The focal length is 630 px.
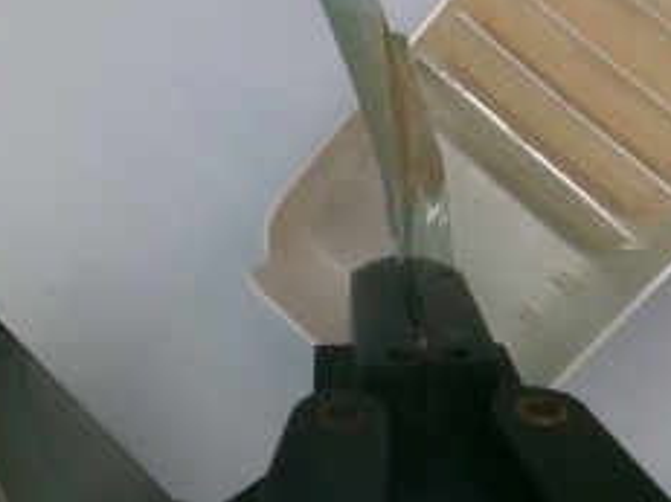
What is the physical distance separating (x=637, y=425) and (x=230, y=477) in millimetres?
231

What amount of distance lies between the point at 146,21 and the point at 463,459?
0.346 metres

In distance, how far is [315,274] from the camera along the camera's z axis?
13.42 inches

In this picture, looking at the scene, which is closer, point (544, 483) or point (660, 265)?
point (544, 483)

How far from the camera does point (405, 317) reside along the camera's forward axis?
107 millimetres

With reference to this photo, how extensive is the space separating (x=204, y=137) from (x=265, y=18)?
0.243 ft

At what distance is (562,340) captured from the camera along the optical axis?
0.282 m

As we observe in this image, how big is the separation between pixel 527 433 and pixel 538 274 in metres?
0.276

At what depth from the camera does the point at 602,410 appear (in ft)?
1.088

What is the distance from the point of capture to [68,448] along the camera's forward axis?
0.509m

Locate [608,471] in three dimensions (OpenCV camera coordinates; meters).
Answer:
(0.028, 0.022, 0.063)

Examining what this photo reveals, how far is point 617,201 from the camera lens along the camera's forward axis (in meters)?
0.310

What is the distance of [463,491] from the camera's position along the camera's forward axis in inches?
3.36

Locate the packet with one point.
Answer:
(390, 111)

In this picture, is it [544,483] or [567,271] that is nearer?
[544,483]

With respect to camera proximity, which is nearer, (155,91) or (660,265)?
(660,265)

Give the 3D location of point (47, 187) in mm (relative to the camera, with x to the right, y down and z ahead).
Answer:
(-172, -38, 382)

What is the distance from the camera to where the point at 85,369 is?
0.386 m
